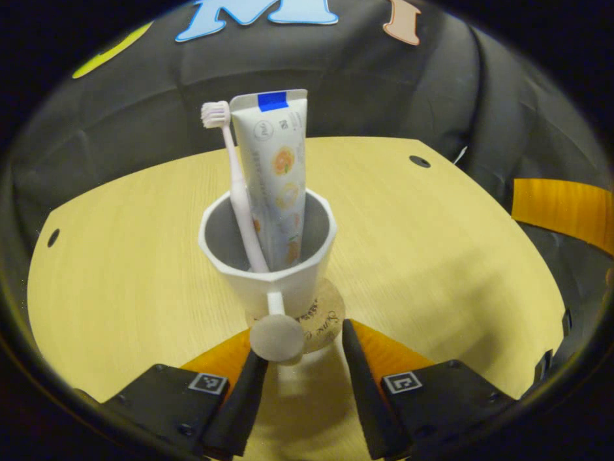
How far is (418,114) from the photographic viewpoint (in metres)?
0.509

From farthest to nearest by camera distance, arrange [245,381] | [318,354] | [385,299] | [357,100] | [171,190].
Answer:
[357,100], [171,190], [385,299], [318,354], [245,381]

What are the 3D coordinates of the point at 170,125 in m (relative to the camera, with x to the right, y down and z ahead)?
(-0.325, -0.289, 0.355)

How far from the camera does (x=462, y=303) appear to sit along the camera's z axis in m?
0.189

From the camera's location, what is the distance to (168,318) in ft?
0.528

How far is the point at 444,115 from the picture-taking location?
1.647 feet

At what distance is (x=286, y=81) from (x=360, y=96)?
0.205 meters

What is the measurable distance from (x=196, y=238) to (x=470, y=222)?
44.2cm

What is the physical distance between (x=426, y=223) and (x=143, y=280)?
15.49 inches

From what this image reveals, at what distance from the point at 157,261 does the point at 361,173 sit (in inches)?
13.93

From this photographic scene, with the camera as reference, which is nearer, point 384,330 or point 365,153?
point 384,330

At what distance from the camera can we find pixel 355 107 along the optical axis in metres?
0.462

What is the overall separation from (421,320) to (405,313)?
0.023 metres

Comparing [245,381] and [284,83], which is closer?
[245,381]

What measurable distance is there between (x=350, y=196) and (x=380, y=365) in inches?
10.33

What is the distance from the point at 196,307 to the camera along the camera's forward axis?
175 millimetres

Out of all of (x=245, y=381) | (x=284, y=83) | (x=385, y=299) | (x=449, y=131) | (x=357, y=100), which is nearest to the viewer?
(x=245, y=381)

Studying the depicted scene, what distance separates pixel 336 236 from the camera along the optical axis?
24.7 centimetres

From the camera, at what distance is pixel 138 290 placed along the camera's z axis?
0.567 ft

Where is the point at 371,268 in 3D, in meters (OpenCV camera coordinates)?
(0.072, 0.047, 0.219)

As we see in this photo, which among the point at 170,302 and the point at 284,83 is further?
the point at 284,83

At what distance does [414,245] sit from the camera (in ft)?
0.801

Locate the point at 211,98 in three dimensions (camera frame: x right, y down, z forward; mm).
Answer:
(-215, -346, 344)
